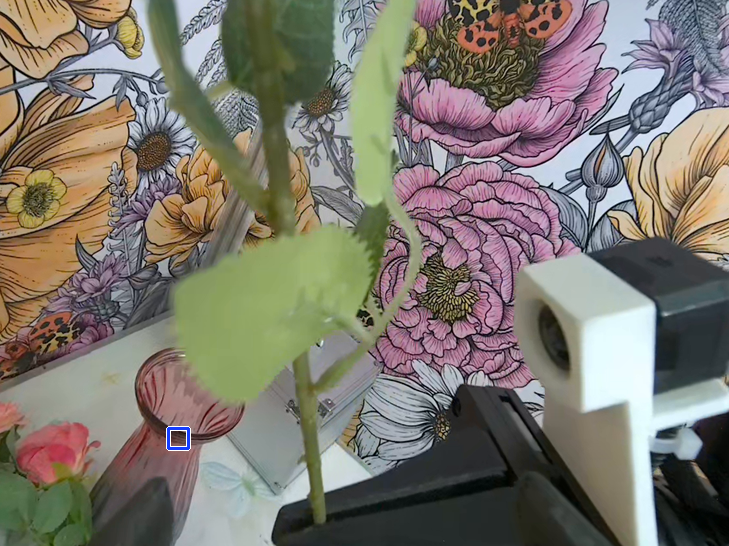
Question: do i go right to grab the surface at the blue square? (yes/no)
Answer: no

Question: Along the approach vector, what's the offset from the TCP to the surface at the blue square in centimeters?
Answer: 20.2

